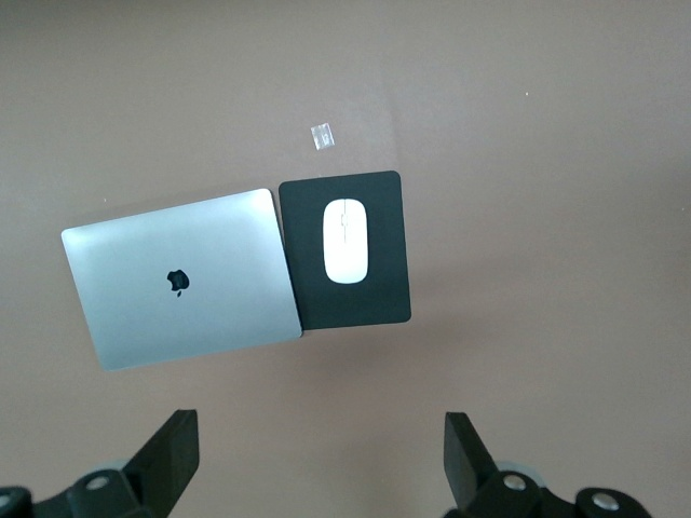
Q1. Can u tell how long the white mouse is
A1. 11.3cm

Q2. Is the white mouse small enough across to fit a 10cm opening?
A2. Yes

